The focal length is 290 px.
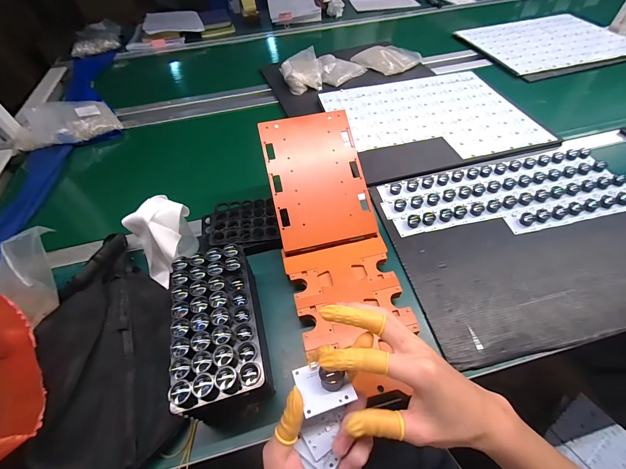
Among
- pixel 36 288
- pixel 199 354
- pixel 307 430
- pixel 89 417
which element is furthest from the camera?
pixel 36 288

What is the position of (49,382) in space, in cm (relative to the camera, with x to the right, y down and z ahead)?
(-32.6, 18.3, 36.2)

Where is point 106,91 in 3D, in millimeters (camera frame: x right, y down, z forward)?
(-825, -572, 1147)

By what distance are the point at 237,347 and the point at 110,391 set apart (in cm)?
19.6

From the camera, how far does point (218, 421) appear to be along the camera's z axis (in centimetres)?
37.1

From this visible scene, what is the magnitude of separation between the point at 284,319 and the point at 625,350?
1.219m

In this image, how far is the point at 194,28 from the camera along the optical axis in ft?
3.748

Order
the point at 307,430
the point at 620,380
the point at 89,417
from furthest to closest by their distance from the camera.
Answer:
the point at 620,380, the point at 89,417, the point at 307,430

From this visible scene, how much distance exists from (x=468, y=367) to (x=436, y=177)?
1.192ft

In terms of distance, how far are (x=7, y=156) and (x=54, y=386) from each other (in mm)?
694

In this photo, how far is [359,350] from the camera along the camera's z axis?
0.252 meters

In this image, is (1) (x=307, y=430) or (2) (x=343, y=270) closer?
(1) (x=307, y=430)

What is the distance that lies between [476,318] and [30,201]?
2.943 ft

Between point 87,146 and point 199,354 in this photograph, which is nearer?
point 199,354

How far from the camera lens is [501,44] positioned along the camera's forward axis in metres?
0.956

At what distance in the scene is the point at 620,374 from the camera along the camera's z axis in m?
0.943

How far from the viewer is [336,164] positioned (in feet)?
1.640

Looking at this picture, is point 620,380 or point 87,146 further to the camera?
point 620,380

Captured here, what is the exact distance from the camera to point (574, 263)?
1.555ft

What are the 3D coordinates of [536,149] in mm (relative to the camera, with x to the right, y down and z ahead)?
(492, -188, 634)

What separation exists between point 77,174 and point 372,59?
3.051 feet

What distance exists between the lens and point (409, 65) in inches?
34.55

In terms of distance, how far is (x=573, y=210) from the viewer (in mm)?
523
